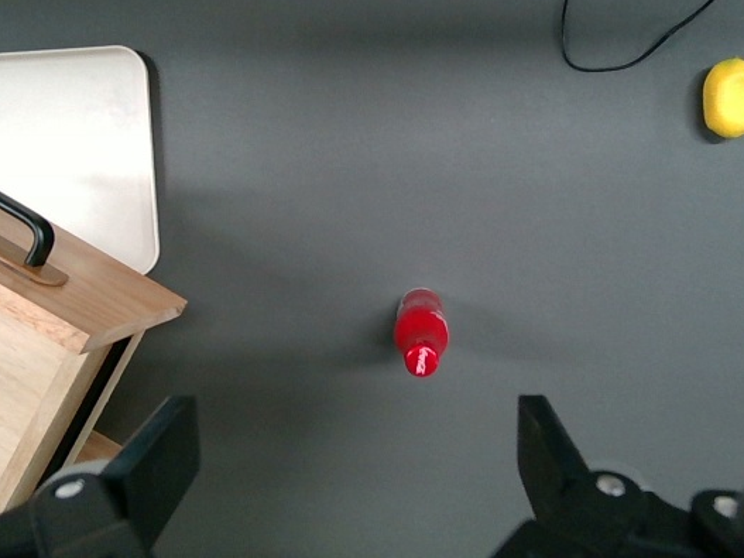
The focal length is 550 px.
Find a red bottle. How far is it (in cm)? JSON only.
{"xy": [424, 334], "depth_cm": 47.2}
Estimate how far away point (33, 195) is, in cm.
63.8
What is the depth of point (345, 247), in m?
0.626
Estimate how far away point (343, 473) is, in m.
0.643
